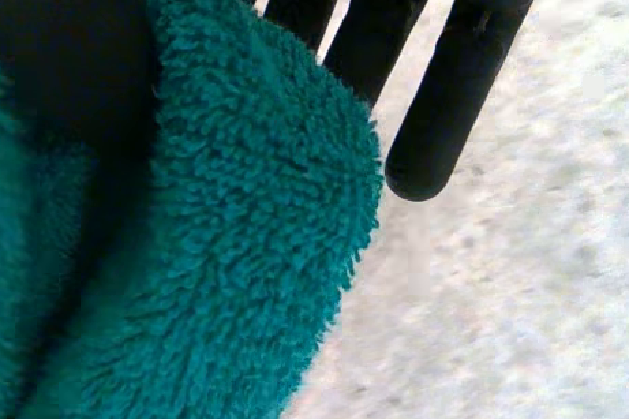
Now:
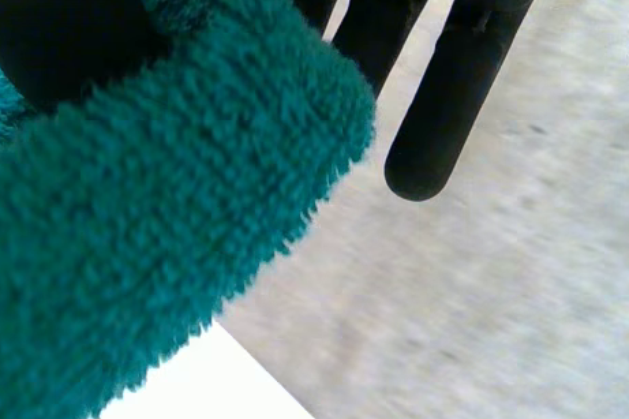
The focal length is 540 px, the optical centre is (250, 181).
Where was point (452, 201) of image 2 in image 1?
[396, 242]
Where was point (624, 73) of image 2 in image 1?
[560, 114]
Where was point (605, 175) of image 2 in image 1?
[543, 217]
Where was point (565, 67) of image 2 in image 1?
[504, 107]
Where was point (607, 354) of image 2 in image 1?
[549, 399]
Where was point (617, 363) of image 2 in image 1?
[558, 409]
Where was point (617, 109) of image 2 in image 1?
[554, 151]
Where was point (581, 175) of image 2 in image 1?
[521, 216]
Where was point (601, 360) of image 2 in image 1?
[542, 406]
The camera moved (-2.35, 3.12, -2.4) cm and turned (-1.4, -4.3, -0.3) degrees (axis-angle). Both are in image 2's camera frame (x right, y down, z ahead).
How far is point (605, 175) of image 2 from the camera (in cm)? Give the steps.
Same point in image 1: (543, 217)
Lens distortion: small
Without the rotation = (543, 217) rotated by (1.4, 4.3, 0.3) degrees = (597, 207)
Parallax in y = 207 − 175 = 32 px
Pixels from centre = 207 − 181 = 26 px
Depth = (focal length × move down − pixels from centre × move ahead) / parallax = (540 × 3.12 − 26 × (-2.4)) / 32 = (1684.8 − (-62.4)) / 32 = 1747.2 / 32 = 54.6 cm
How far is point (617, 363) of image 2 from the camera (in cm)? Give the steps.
Same point in image 1: (558, 409)
Lens distortion: small
Without the rotation = (558, 409) rotated by (1.4, 4.3, 0.3) degrees = (609, 406)
Parallax in y = 406 − 363 = 43 px
Pixels from centre = 406 − 181 = 225 px
Depth = (focal length × move down − pixels from centre × move ahead) / parallax = (540 × 3.12 − 225 × (-2.4)) / 43 = (1684.8 − (-540)) / 43 = 2224.8 / 43 = 51.7 cm
